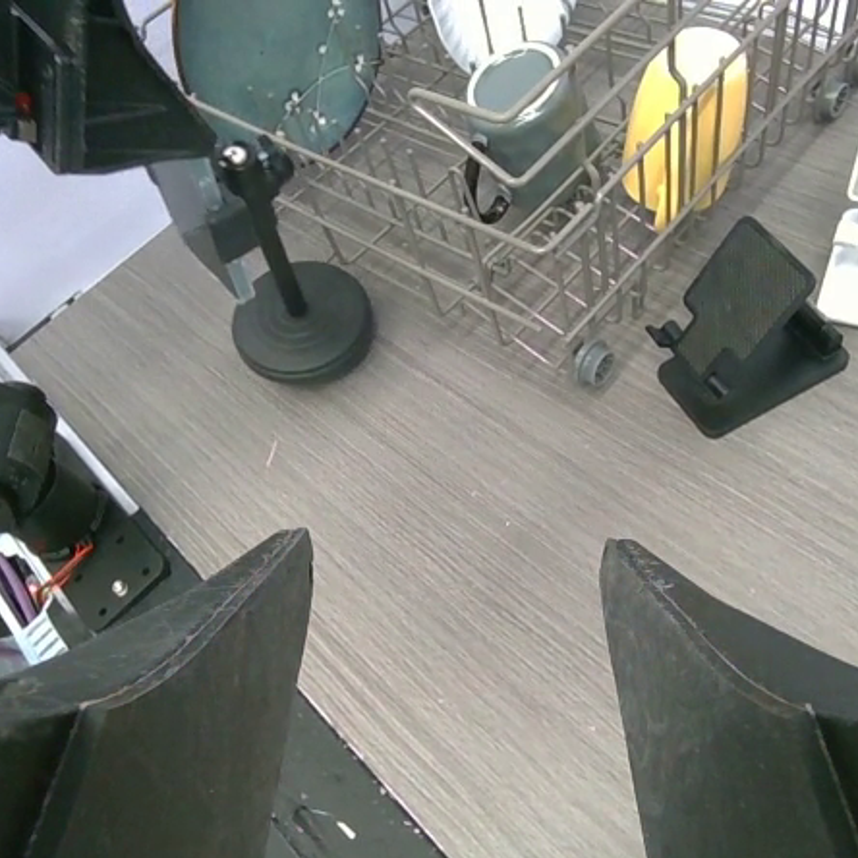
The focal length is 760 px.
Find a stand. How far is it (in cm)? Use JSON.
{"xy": [758, 346], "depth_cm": 44.9}
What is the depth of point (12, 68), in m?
0.294
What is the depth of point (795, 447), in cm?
49.3
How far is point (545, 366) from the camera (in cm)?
57.0
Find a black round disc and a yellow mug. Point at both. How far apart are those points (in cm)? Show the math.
Black round disc: pixel (319, 346), depth ~ 58.6 cm
Yellow mug: pixel (702, 47), depth ~ 48.4 cm
Gap in the image plane ~ 32.0 cm
Depth gap = 58.6 - 48.4 = 10.2 cm
Total distance = sqrt(gap in the image plane**2 + depth gap**2) = sqrt(32.0**2 + 10.2**2) = 33.6 cm
